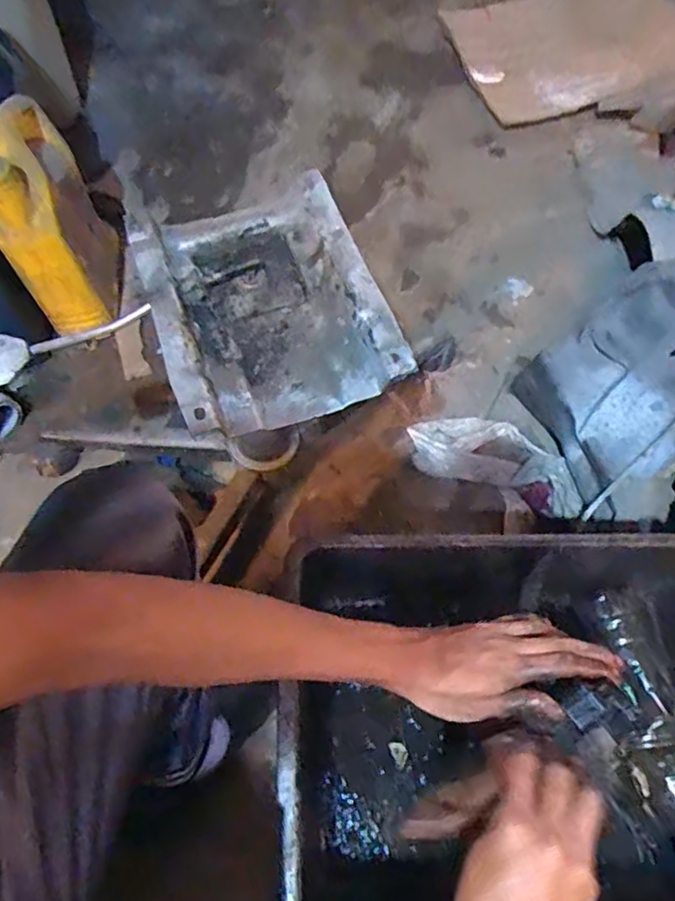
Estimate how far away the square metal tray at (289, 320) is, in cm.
49.9
